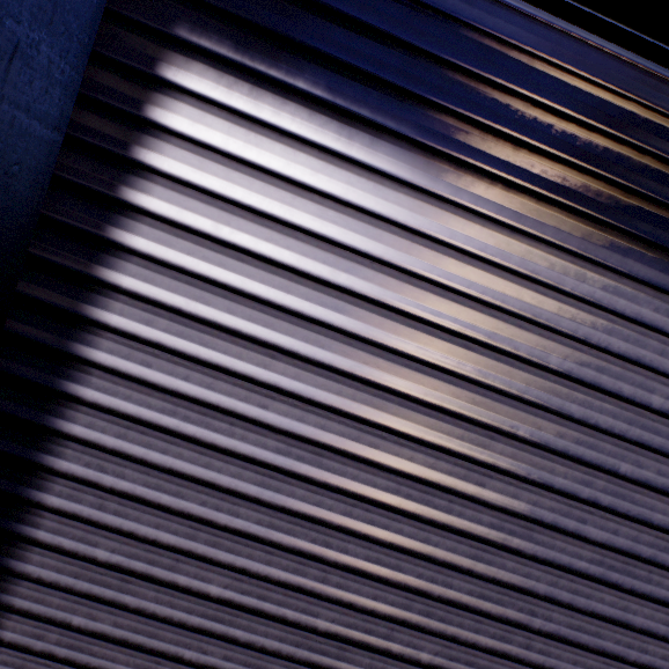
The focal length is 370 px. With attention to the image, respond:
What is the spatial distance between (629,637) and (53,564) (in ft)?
7.21

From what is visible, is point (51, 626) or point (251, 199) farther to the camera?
point (51, 626)

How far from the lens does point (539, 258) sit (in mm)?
1312

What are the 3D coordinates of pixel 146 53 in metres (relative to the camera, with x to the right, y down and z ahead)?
(-0.60, -0.89, 1.17)

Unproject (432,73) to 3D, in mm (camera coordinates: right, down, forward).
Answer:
(320, -859, 1234)

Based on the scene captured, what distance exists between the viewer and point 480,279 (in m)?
1.30

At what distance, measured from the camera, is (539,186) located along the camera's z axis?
129cm

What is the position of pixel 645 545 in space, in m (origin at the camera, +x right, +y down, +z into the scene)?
(1.19, 0.81, 1.44)

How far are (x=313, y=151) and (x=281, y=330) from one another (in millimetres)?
607

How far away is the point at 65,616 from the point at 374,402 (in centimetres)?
137

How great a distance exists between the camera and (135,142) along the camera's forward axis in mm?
1195

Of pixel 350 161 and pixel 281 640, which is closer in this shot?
pixel 350 161

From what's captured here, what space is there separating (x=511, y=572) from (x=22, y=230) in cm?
208

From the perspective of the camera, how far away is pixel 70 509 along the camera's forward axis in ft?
4.22

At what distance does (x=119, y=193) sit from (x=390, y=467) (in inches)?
51.8

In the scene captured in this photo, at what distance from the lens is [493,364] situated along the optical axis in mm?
1335

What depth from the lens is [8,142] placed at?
1005mm

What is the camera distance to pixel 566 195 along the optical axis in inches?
51.1

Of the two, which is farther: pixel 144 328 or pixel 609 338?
pixel 609 338

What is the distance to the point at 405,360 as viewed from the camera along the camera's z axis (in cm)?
131

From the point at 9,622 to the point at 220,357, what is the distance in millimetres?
1240
